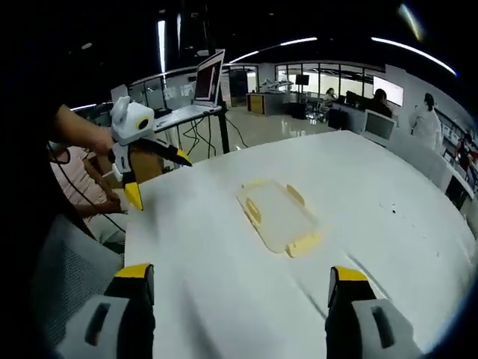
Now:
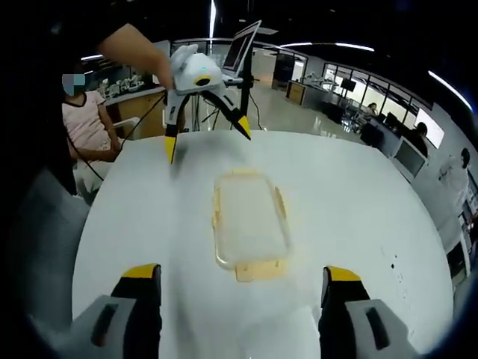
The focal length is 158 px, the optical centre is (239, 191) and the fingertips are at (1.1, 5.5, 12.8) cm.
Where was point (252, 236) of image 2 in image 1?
[286, 224]
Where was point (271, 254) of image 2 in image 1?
[304, 233]
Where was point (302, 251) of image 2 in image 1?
[325, 223]
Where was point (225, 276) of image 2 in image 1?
[279, 257]
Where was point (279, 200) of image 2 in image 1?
[294, 194]
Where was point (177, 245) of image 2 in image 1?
[231, 251]
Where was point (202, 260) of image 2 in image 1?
[256, 254]
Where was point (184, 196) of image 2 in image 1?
[215, 214]
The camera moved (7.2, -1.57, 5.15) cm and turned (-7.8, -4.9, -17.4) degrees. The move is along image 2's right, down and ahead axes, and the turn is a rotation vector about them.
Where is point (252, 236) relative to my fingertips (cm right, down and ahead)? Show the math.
Match in image 1: (286, 224)
Lens distortion: small
Without the rotation = (286, 224) rotated by (7.8, 4.9, 17.4) degrees = (291, 217)
Parallax in x = 291 − 252 = 39 px
Pixels from centre = 291 − 239 = 52 px
Depth = (focal length × move right − pixels from centre × move ahead) ÷ parallax = (158 × 7.2 − 52 × 5.15) ÷ 39 = (1137.6 − 267.8) ÷ 39 = 869.8 ÷ 39 = 22.3 cm
Right of the camera ≈ 1.9 cm
Down from the camera ≈ 6.6 cm
Offset = (right, down, depth) − fingertips = (1.9, 6.6, 22.3) − (1.1, 5.5, 12.8) = (0.8, 1.1, 9.5) cm
If I closed now, would that point be between the fingertips? no
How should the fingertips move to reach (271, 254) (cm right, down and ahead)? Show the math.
Match in image 1: (304, 233)
Lens distortion: too large to triangulate
Depth ≈ 20.2 cm
Right of the camera ≈ 4.4 cm
Down from the camera ≈ 8.7 cm
Offset = (right, down, depth) − fingertips = (4.4, 8.7, 20.2) − (1.1, 5.5, 12.8) = (3.3, 3.2, 7.4) cm
If I closed now, would that point be between the fingertips? no
